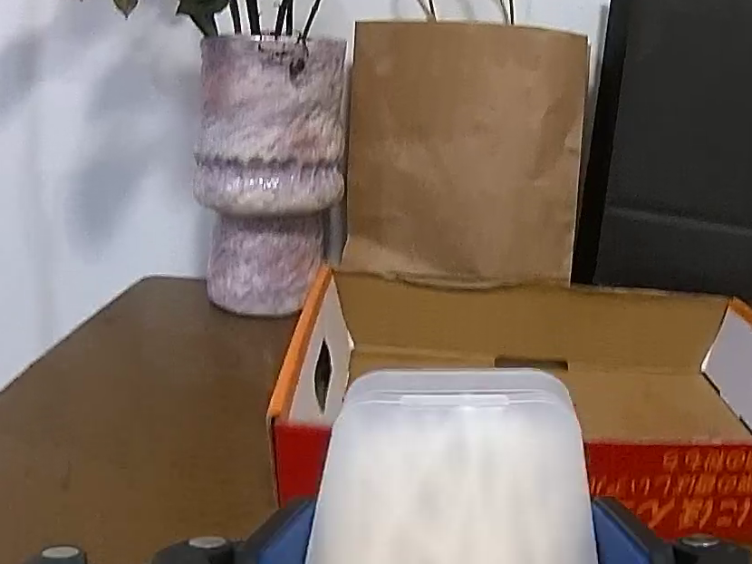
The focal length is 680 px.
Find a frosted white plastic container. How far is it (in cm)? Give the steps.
Pixel: (452, 510)
Endpoints: (311, 533), (594, 533)
Apparent size = 594 - 311 = 283 px
Physical size ≈ 5.1 cm
Depth = focal length · physical size / apparent size = 680 · 5.1 / 283 = 12.3 cm
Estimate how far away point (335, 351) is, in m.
0.450
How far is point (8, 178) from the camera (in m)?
0.634
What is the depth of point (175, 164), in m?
0.628
